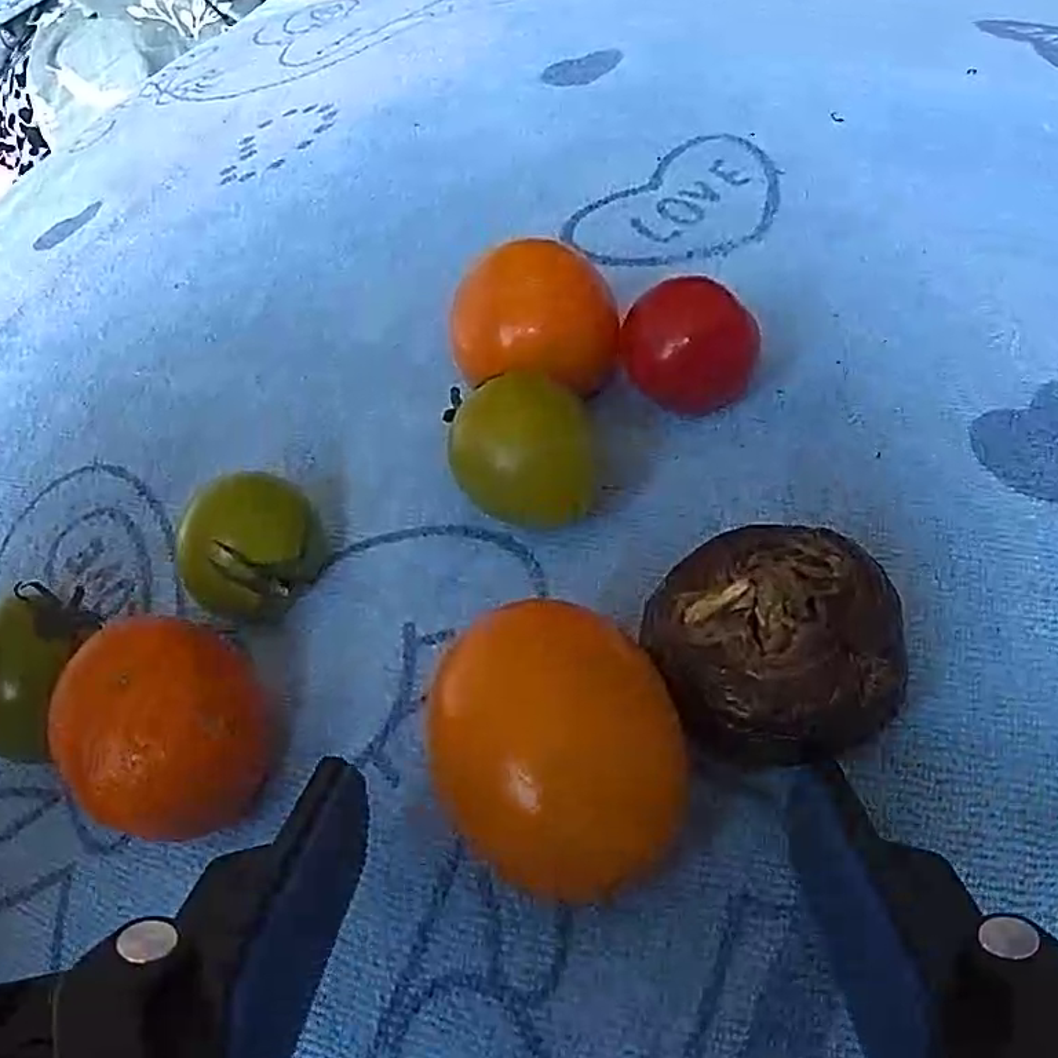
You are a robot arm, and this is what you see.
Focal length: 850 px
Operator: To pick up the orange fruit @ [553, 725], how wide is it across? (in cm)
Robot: I'd put it at 3.4 cm.
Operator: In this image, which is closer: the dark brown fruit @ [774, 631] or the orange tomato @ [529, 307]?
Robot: I'd say the dark brown fruit.
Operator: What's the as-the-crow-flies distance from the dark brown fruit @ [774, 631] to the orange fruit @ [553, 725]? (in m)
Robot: ~0.035 m
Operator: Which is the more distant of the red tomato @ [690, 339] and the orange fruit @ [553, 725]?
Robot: The red tomato is the more distant one.
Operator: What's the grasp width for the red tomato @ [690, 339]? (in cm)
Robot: 2.8 cm or so.
